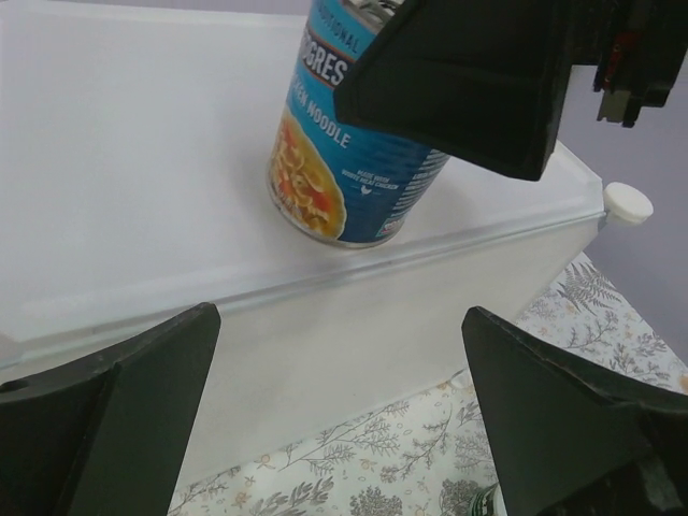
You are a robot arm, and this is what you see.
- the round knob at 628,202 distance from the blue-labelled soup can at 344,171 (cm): 23.7
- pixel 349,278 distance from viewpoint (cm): 22.0
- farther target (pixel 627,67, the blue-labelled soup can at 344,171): blue-labelled soup can at 344,171
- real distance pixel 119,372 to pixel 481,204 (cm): 24.1
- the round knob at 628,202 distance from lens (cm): 29.9
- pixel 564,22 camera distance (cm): 9.3
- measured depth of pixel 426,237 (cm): 24.4
